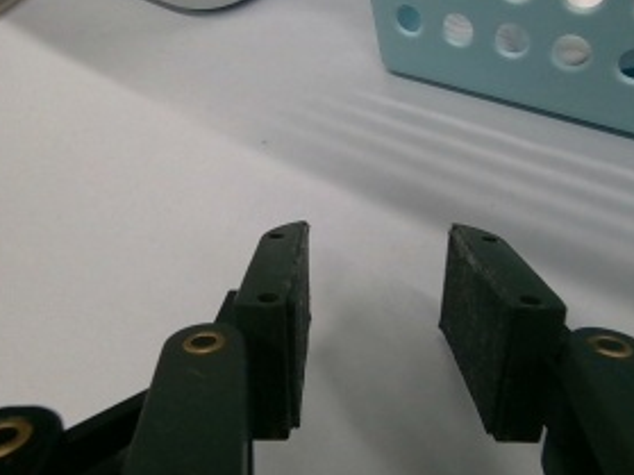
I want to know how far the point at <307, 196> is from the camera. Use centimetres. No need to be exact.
About 14 centimetres from the camera.
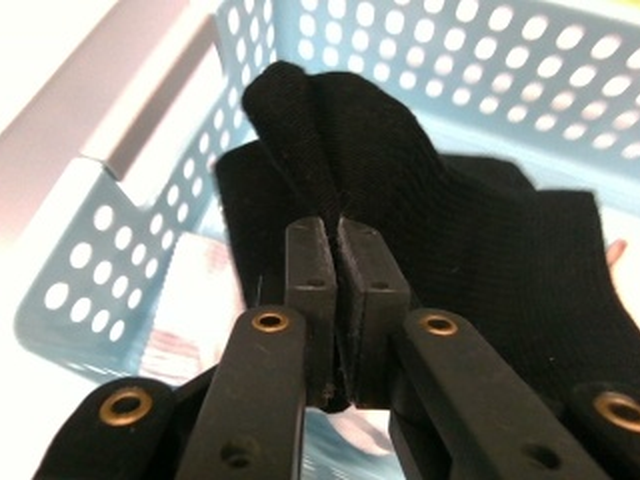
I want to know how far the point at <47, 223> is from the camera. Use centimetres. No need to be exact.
About 13 centimetres from the camera.
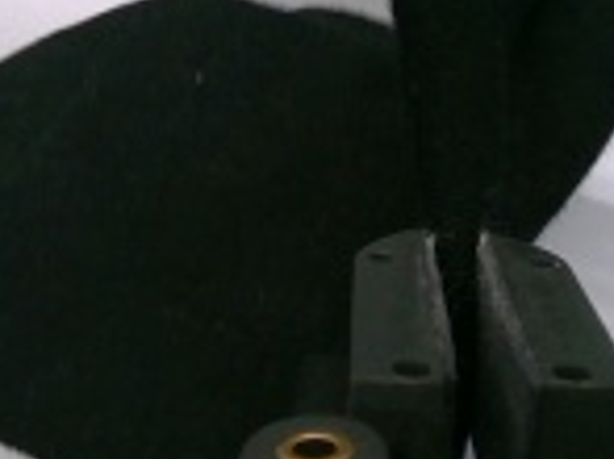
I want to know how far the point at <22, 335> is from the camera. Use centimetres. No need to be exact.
About 16 centimetres from the camera.
